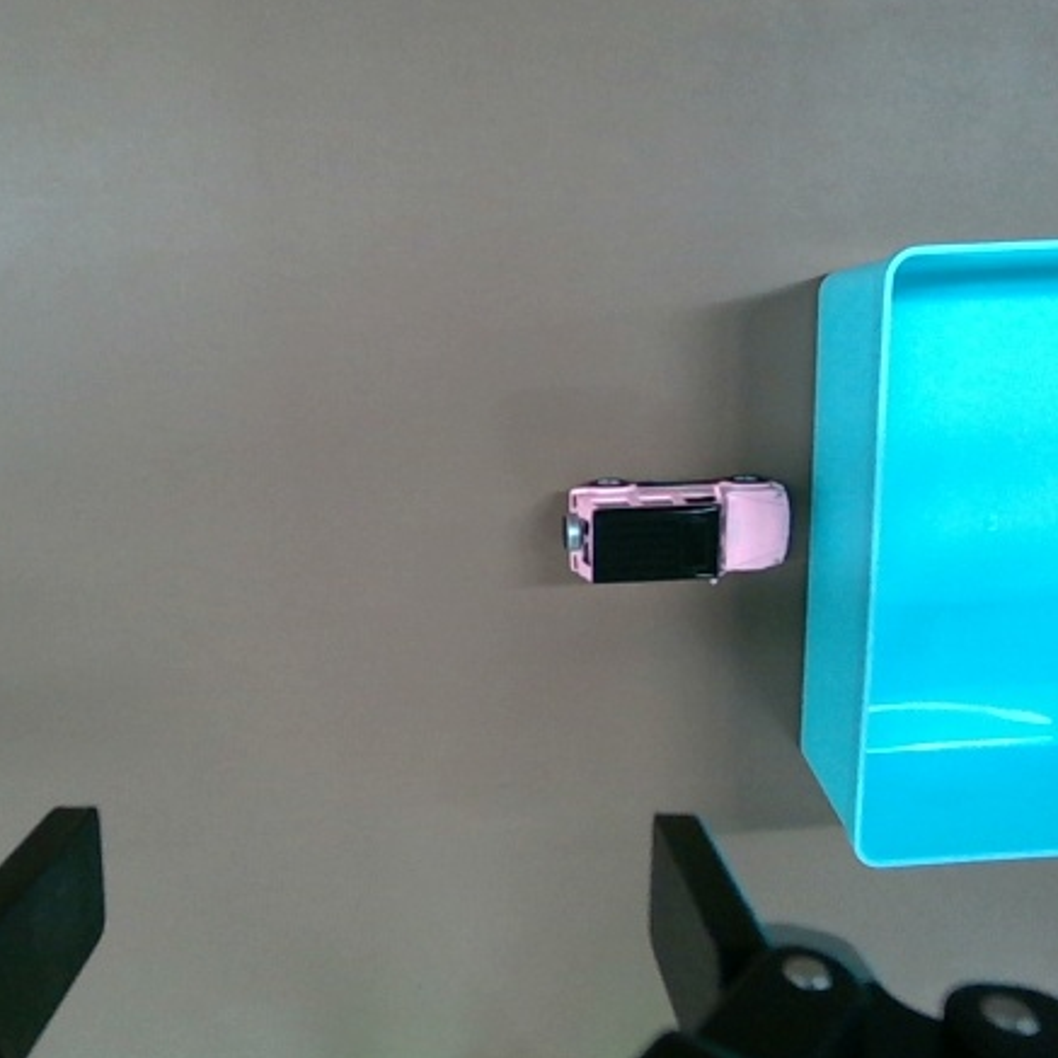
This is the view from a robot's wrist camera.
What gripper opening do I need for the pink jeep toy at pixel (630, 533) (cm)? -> 5.2 cm
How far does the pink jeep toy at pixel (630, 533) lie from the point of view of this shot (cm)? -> 51.2 cm
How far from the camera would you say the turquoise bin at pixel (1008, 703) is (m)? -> 0.586 m
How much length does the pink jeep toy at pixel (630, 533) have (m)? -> 0.125 m
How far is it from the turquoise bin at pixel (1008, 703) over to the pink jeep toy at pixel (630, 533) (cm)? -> 28.6 cm
